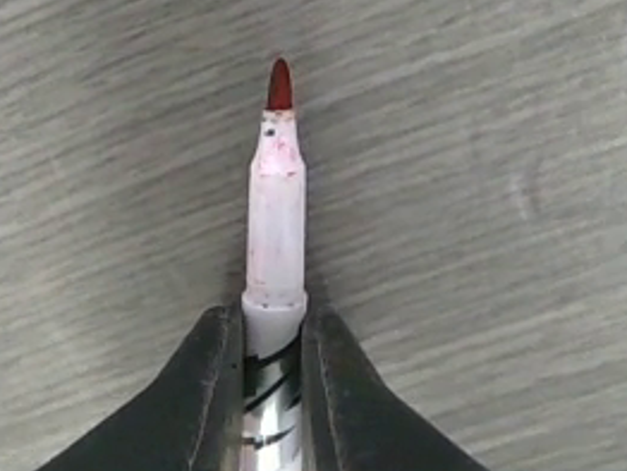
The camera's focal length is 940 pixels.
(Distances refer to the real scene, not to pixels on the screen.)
The point at column 498, row 15 and the point at column 338, row 111 are 2.7 centimeters apart.
The vector from the point at column 209, row 438 to the point at column 163, row 402 has a length of 1.1 centimeters.
A straight line from the point at column 135, row 312 to the point at column 175, row 51 would be 4.4 centimeters long.
The distance between the lens and the point at column 209, row 438 is 9.2 centimeters.
Of the point at column 338, row 111 and the point at column 163, row 402, the one sitting further away is the point at column 338, row 111.
The distance between the lens and the point at column 175, row 51 is 13.8 centimeters.
